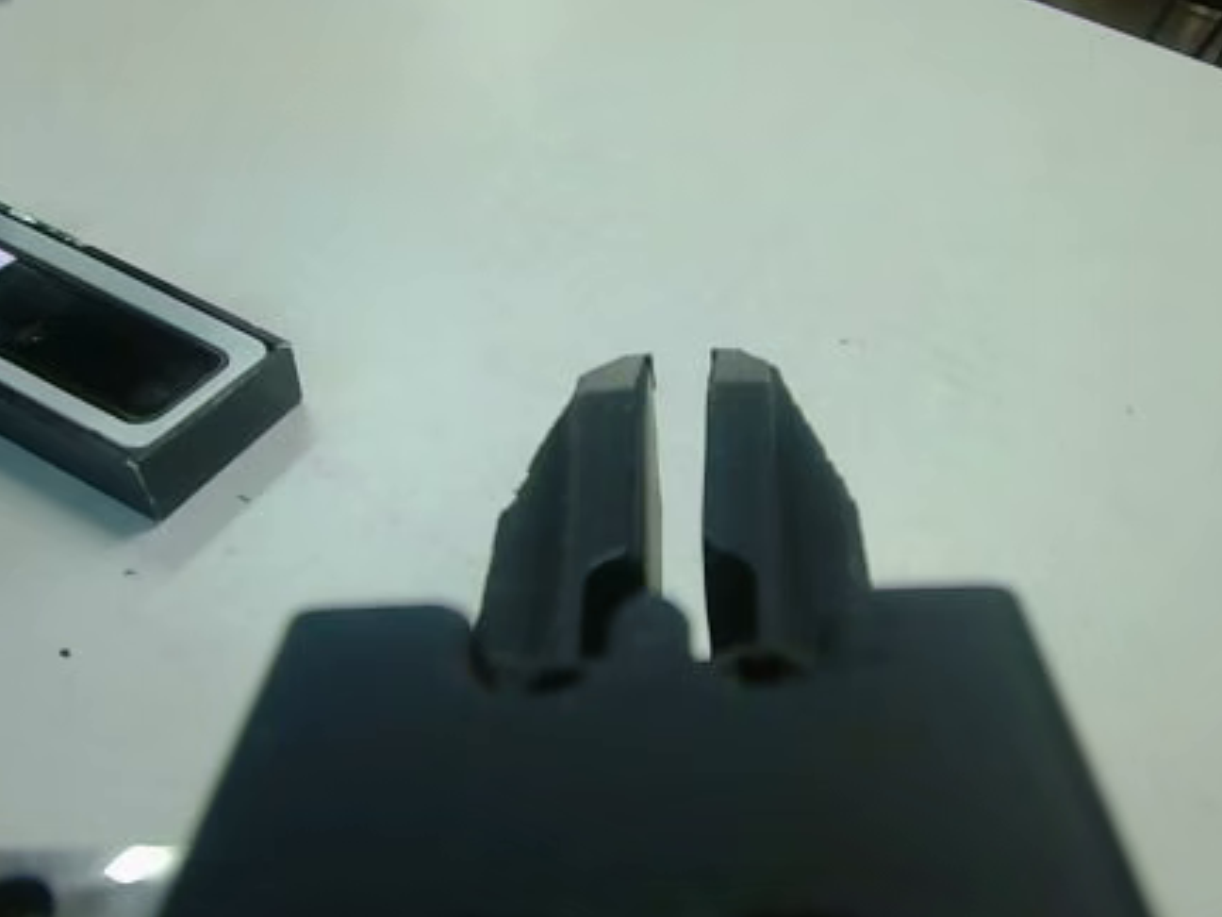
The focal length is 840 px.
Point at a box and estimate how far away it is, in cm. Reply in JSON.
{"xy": [148, 457], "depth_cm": 18.7}
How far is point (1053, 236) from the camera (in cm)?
36.0
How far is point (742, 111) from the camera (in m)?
0.39
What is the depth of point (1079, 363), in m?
0.30
